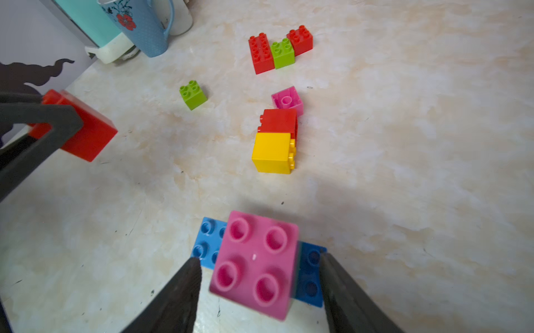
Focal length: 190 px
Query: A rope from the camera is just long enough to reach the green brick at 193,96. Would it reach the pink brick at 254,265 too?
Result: Yes
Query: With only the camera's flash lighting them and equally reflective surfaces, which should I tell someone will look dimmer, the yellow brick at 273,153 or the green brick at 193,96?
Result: The green brick
